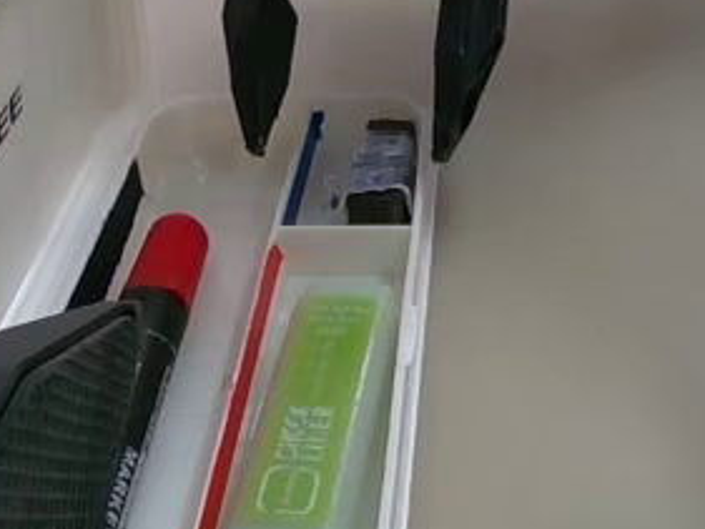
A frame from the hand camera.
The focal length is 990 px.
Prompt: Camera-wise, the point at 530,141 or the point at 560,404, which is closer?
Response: the point at 560,404

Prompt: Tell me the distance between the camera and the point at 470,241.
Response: 26.9 cm

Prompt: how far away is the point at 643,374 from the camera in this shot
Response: 22.7 cm

